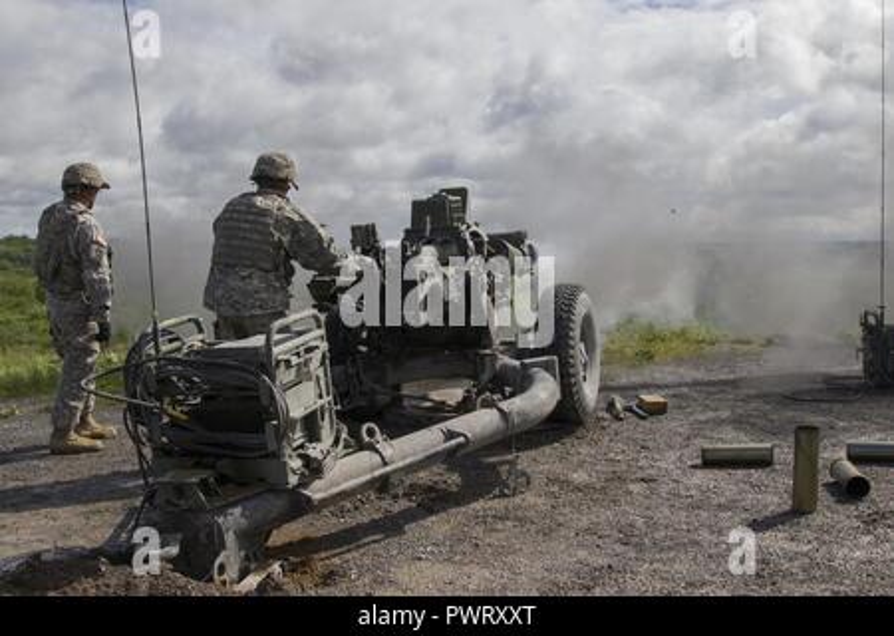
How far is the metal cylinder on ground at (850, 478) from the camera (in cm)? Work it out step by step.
Edge pixels: (831, 460), (866, 496)
True span: about 26.7 cm
Span in the image = sqrt((866 - 831)^2 + (496 - 460)^2) = 50 px
Focal length: about 1090 px
Depth = focal length * true span / span in the image = 1090 * 26.7 / 50 = 582.1 cm
